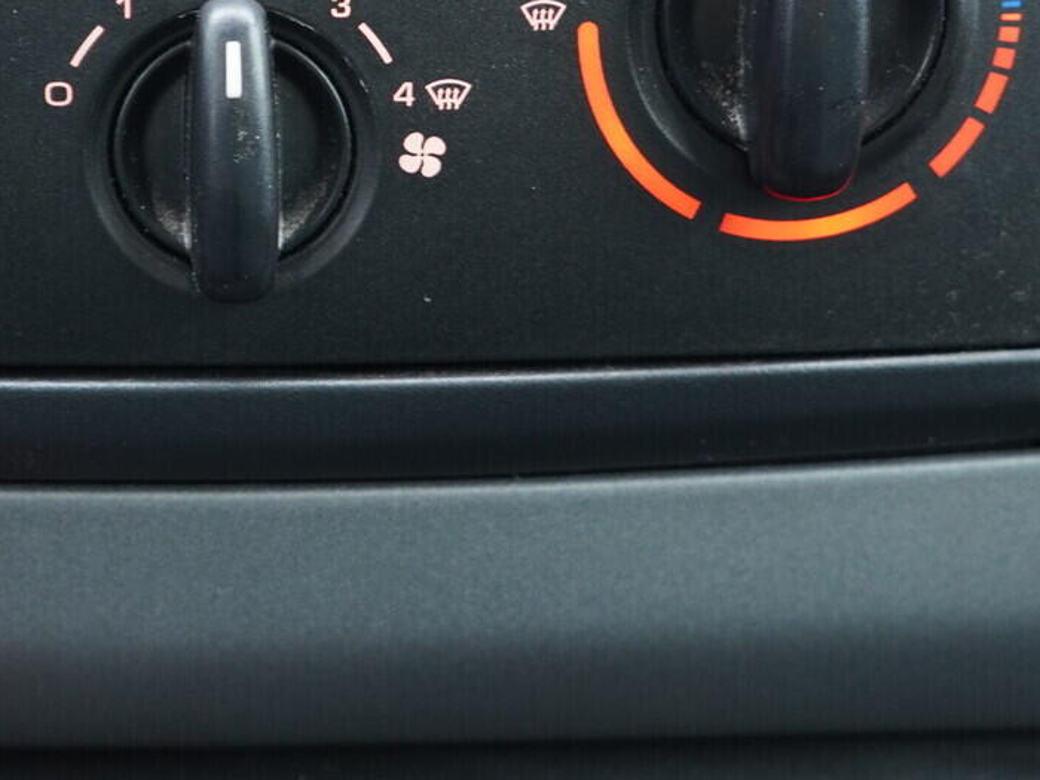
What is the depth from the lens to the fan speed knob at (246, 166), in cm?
24.5
